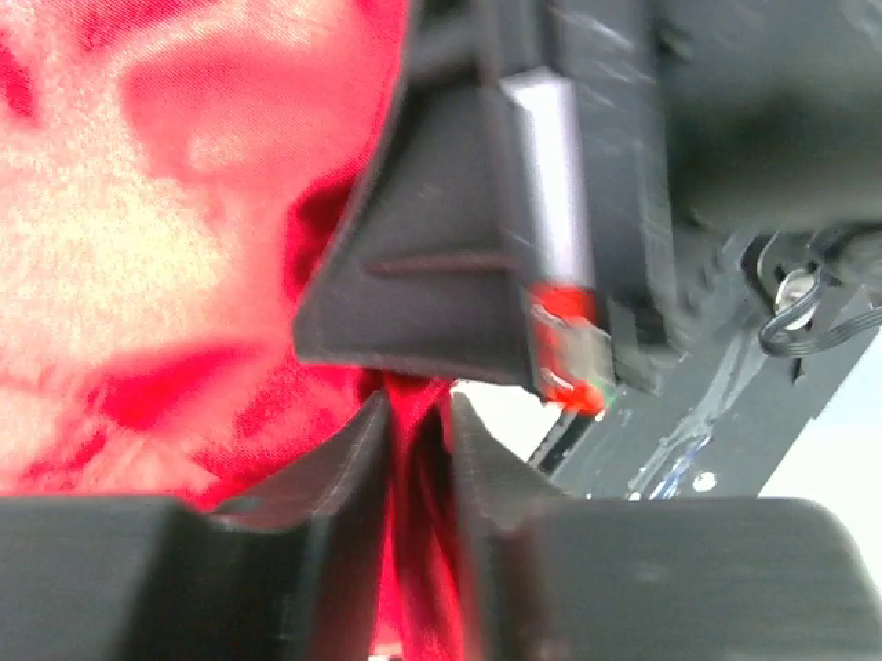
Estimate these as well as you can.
- What is the current distance between the fingertips and the cloth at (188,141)? Roughly is fine.
- 95 mm.
